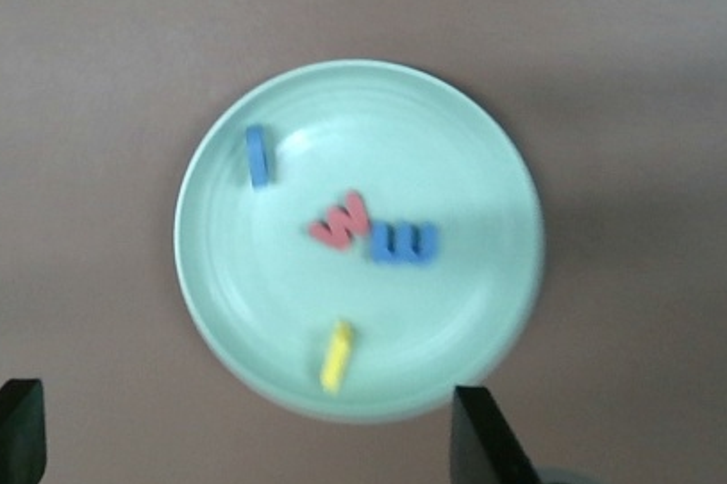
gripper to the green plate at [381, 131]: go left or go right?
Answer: Right.
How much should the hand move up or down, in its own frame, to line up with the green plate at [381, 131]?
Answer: Go 0.057 m up.
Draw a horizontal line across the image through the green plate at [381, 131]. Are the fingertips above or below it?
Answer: In the image, the fingertips are below the green plate at [381, 131].
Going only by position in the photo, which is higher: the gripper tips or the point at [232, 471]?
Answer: The gripper tips are higher in the photo.
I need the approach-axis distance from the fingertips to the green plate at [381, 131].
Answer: Around 0.230 m forward.
